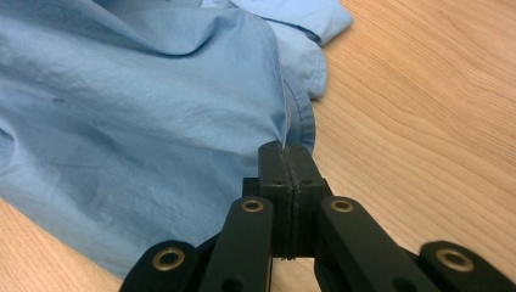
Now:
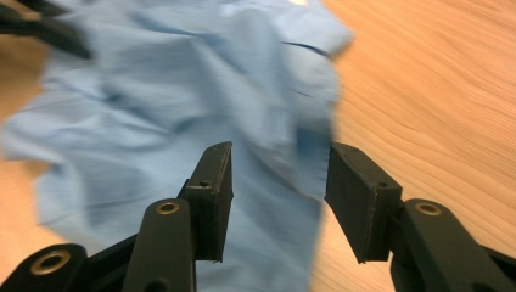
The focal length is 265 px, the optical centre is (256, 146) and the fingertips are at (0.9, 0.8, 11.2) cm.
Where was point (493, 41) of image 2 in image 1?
[494, 20]
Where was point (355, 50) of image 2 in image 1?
[354, 29]
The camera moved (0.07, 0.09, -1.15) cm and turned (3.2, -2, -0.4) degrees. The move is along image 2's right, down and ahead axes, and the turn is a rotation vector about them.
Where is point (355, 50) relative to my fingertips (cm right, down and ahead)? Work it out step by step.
In image 1: (354, 29)
Lens distortion: small
With the camera's turn undone = (354, 29) rotated by (-3.2, 2, 0.4) degrees = (363, 46)
Parallax in x = 363 - 355 = 8 px, too small to triangulate
Estimated depth ~ 21.7 cm
Right of the camera = (x - centre x) * depth / focal length = (355 - 256) * 21.7 / 265 = 8.1 cm
Down from the camera = (y - centre y) * depth / focal length = (50 - 146) * 21.7 / 265 = -7.9 cm
From the fingertips = (right, down, depth) - fingertips = (8.1, -7.9, 21.7) - (0.9, 0.8, 11.2) = (7.2, -8.7, 10.5) cm
Would the fingertips close on that exact spot? no
